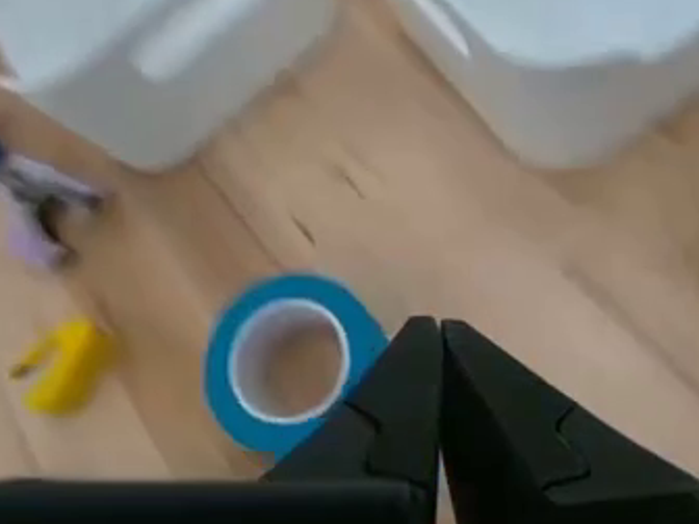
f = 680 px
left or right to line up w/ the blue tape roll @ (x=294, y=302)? left
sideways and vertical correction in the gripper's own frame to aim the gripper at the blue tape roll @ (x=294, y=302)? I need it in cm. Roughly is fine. 4 cm left, 5 cm down
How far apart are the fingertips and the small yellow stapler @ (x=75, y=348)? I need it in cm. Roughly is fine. 20 cm
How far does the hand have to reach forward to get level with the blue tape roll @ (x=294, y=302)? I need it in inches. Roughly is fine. 5 in
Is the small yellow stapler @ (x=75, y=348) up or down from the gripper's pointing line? down
